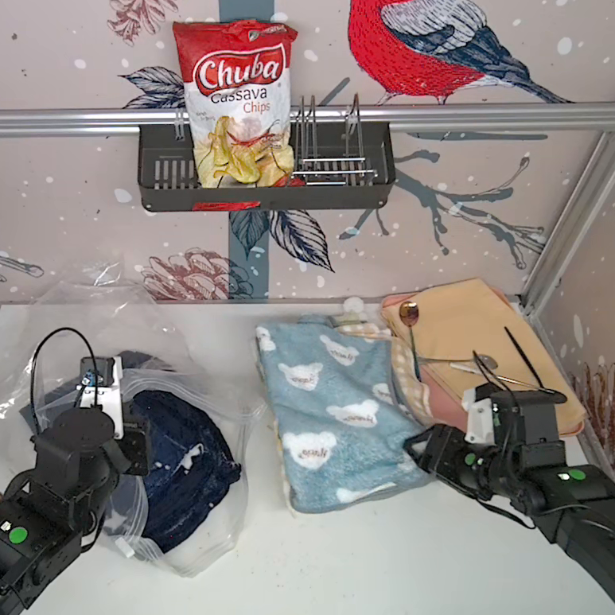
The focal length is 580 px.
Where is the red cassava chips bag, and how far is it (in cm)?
(235, 72), 83.1 cm
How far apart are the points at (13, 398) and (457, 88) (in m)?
0.939
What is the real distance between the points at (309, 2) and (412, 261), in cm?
56.4
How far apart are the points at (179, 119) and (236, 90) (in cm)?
12.3
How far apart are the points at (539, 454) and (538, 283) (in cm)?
70.9
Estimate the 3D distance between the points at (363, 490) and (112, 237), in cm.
69.9
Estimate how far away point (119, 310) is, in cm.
120.5
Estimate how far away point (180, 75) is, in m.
0.858
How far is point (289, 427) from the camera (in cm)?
85.6
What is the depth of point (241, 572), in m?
0.872
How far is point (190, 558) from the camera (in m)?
0.878
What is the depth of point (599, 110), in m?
0.933
